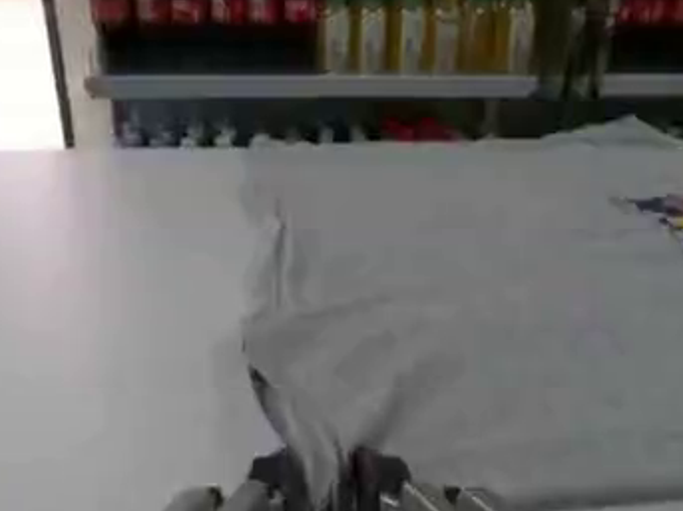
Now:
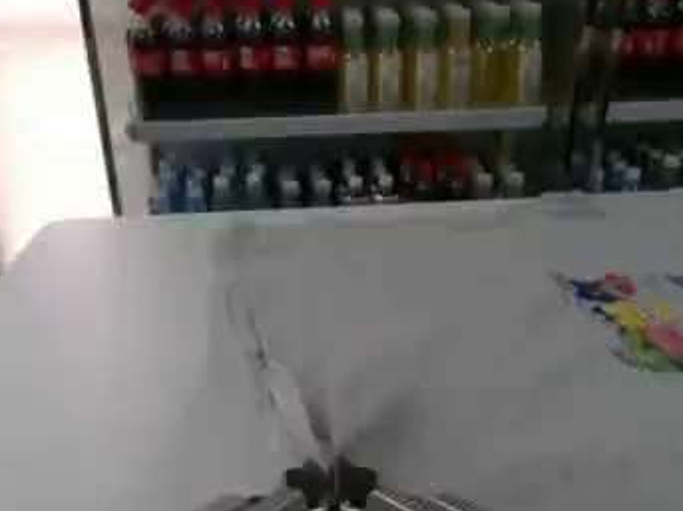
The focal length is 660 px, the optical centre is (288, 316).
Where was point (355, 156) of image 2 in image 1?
[332, 124]
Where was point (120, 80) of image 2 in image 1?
[80, 31]
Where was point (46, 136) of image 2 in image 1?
[2, 97]
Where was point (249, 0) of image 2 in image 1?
out of view
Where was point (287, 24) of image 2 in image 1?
out of view
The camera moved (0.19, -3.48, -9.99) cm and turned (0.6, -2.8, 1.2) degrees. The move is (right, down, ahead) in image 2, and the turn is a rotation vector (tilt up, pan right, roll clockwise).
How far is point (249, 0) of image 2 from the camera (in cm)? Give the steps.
Same point in image 1: out of view, so can't triangulate
Depth ≈ 134.4 cm
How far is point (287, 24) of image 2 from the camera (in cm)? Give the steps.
Same point in image 1: out of view, so can't triangulate
Depth ≈ 132.5 cm
